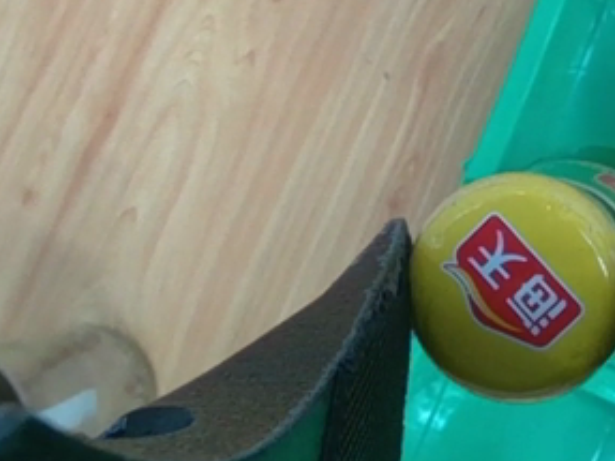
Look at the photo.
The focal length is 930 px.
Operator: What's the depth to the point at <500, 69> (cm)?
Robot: Approximately 39.3 centimetres.
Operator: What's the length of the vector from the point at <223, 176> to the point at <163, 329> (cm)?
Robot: 7.3 centimetres or so.
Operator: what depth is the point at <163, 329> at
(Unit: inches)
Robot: 17.6 inches or so.
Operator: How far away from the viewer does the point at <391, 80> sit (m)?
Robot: I'd estimate 0.411 metres.
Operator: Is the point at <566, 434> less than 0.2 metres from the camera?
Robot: no
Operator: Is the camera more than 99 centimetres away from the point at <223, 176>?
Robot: no
